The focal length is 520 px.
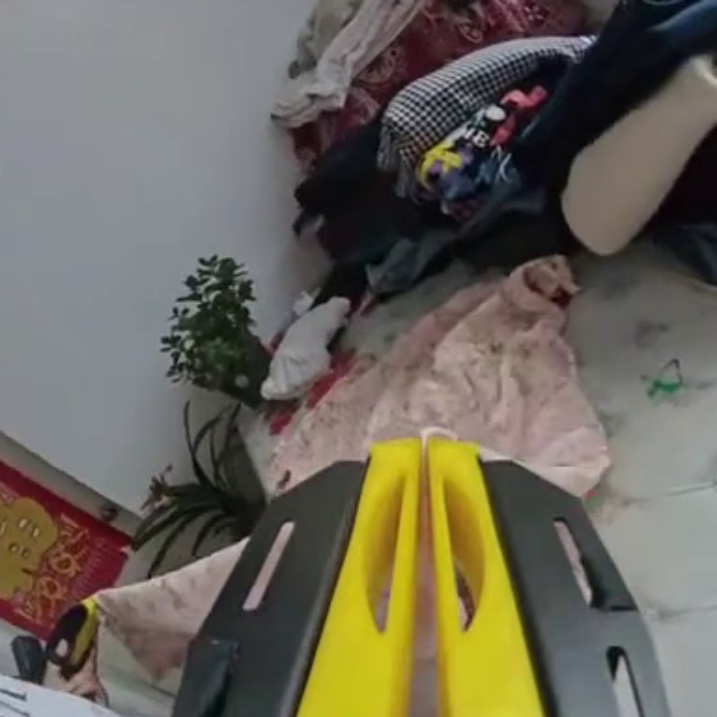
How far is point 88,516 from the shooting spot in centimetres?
213.9

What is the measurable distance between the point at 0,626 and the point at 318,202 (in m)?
2.390

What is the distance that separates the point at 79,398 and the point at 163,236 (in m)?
0.727

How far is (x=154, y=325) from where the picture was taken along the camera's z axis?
2.050 metres

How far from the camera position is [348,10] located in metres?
1.827

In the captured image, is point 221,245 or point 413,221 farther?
point 221,245

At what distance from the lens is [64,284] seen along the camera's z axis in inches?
75.55

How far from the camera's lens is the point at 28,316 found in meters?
1.883

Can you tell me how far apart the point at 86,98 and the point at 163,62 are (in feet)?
1.092

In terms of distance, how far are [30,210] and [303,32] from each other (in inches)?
51.49

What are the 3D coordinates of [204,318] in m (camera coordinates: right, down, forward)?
(-0.537, -0.149, 1.805)

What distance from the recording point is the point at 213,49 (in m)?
1.980

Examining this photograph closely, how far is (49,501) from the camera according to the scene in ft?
6.766

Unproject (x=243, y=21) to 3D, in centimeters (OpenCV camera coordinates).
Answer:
(-49.2, -143.3, 198.9)

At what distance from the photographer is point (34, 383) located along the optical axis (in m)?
1.907

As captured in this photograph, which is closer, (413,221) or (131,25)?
(413,221)

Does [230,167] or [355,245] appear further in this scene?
[230,167]

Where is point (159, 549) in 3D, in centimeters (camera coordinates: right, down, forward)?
(-88.2, 80.2, 209.1)

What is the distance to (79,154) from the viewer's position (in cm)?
188.3

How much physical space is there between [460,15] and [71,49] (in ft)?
4.932

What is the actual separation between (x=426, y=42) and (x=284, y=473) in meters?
1.534
